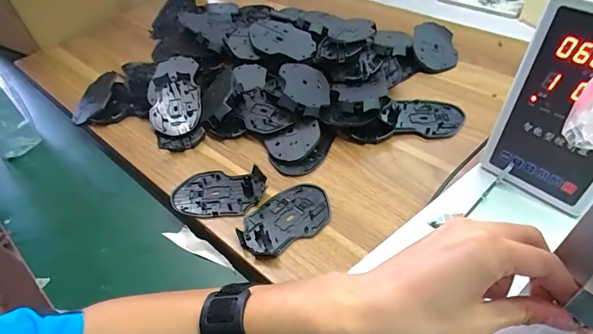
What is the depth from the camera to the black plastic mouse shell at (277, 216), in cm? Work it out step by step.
Edge pixels: (240, 244), (327, 197)
Actual span across the line of sight: about 11.3 cm
Span in pixels = sqrt((327 - 240)^2 + (244 - 197)^2) = 99 px
Focal length: about 370 px
Distance from the camera = focal length * actual span / span in pixels = 370 * 11.3 / 99 = 42.2 cm
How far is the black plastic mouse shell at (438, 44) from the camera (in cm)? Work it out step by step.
Edge pixels: (434, 22), (434, 74)
Actual span across the line of sight: about 8.3 cm
Span in pixels = 74 - 22 = 52 px
Distance from the camera = focal length * actual span / span in pixels = 370 * 8.3 / 52 = 59.1 cm
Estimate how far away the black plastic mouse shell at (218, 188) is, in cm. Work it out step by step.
Edge pixels: (170, 201), (266, 188)
Actual span across the line of sight: about 11.9 cm
Span in pixels = sqrt((266 - 170)^2 + (201 - 188)^2) = 97 px
Distance from the camera = focal length * actual span / span in pixels = 370 * 11.9 / 97 = 45.4 cm
